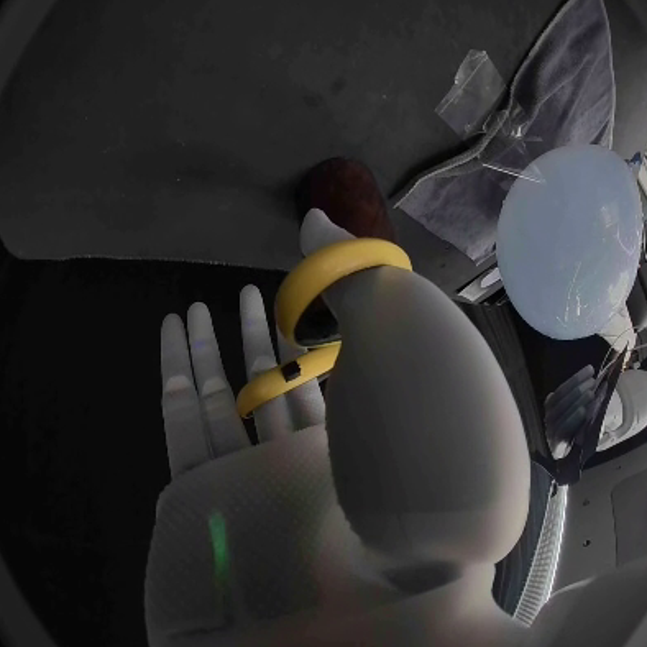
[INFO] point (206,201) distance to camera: 17.4 centimetres.
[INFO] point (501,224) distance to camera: 20.0 centimetres.
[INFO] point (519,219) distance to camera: 16.6 centimetres.
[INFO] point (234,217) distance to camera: 20.0 centimetres.
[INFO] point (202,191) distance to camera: 16.6 centimetres.
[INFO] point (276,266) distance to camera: 28.0 centimetres.
